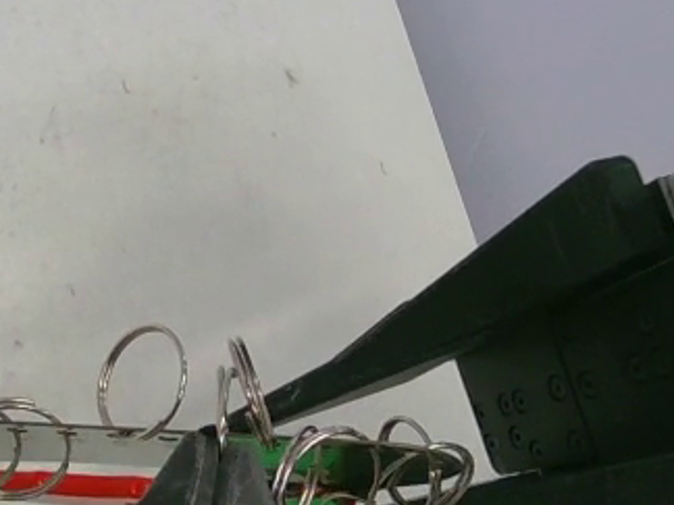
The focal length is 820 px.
Query: Between the spot at pixel 631,225 and the spot at pixel 38,177, how much farther out is the latter? In cm, please. Answer in a sentence.
Result: That's about 17.2cm.
Query: distance camera the spot at pixel 639,260
In cm, please. Tell me briefly.
Result: Around 18.0cm.
Query: Please report the distance between the lens and the spot at pixel 419,397. In cm, please. Tell me briefly.
Result: 54.4cm, roughly.
Query: For this image, is the camera closer to the spot at pixel 171,256 or not, when compared with the spot at pixel 59,246? (Y/N)
Result: N.
